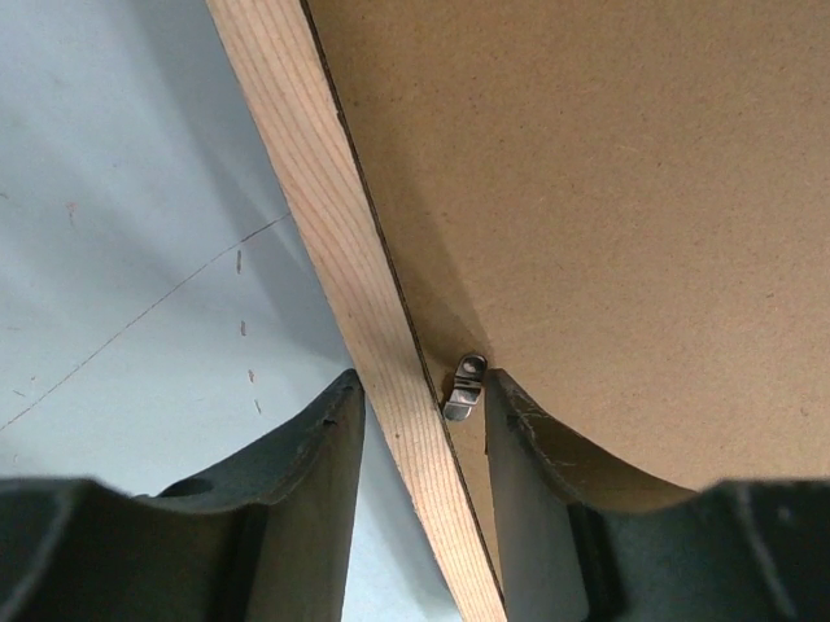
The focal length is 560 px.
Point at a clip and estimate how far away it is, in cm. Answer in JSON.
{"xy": [467, 385], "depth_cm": 15.7}
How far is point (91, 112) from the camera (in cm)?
11.6
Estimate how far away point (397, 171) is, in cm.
12.5
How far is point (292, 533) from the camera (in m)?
0.069
